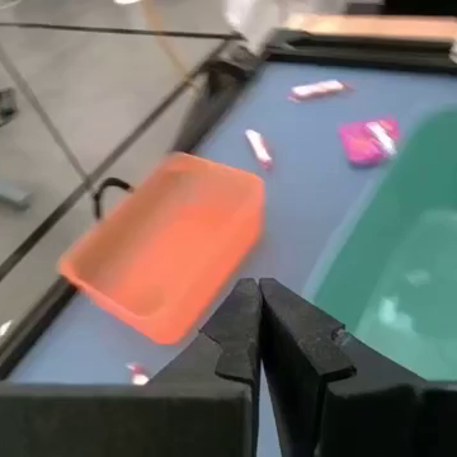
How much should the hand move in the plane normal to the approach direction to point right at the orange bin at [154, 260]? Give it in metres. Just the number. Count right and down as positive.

(-0.08, 0.13)

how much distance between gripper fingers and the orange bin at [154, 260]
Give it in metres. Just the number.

0.35

